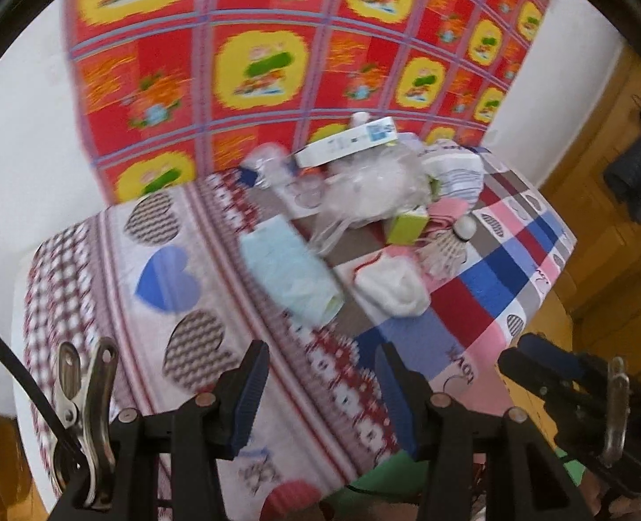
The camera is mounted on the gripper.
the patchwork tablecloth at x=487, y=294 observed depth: 32 cm
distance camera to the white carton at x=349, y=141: 32 cm
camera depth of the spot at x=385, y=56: 32 cm
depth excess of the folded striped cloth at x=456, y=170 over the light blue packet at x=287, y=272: 10 cm
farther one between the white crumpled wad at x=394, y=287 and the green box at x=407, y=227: The green box
